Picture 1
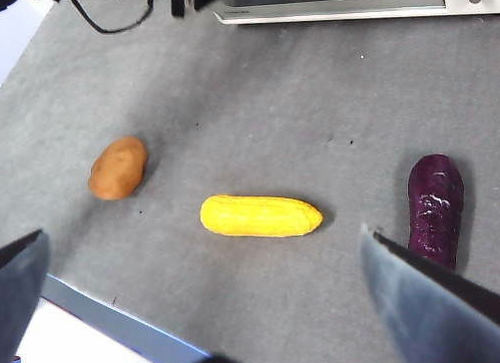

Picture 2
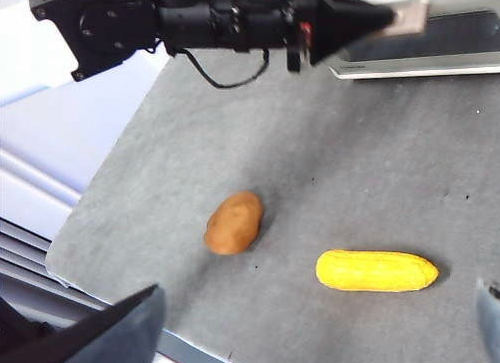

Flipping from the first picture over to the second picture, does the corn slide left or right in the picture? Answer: right
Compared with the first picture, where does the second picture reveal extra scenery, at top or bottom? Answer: top
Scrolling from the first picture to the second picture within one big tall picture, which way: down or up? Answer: up
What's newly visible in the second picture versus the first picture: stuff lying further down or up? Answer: up
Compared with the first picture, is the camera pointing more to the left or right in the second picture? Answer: left
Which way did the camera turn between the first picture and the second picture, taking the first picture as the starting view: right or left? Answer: left
